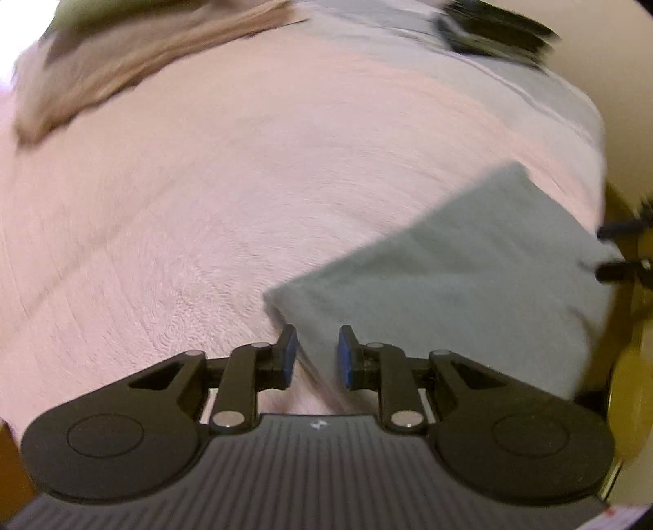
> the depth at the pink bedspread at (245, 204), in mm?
Looks like 318mm.
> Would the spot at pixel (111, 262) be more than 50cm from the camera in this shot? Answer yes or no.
No.
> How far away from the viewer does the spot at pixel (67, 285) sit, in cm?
Roughly 25.8cm.
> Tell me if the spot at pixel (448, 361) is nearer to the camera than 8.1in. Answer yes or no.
Yes.
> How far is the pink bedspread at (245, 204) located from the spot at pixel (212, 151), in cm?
My estimate is 11.2cm.
